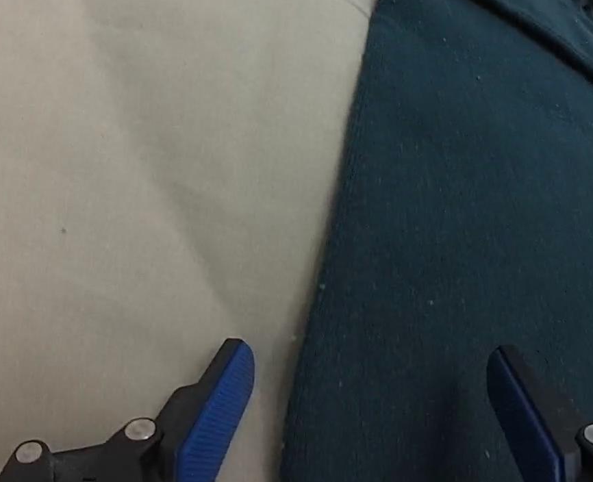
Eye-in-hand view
Input: Distance of the spot at (533,289) from the lens in inches? Answer in a sentence.
Output: That's 5.8 inches.
Input: Find the distance between the spot at (106,109) and the camera. [inches] Answer in a sentence.
Output: I'd estimate 4.8 inches.
Input: With the spot at (148,326) as zero, what's the depth of the spot at (72,53) in inches? Answer in a sentence.
Output: The spot at (72,53) is 1.0 inches farther back.
Input: Give the depth of the spot at (566,370) relative to the camera. [inches] Answer in a sentence.
Output: I'd estimate 5.4 inches.
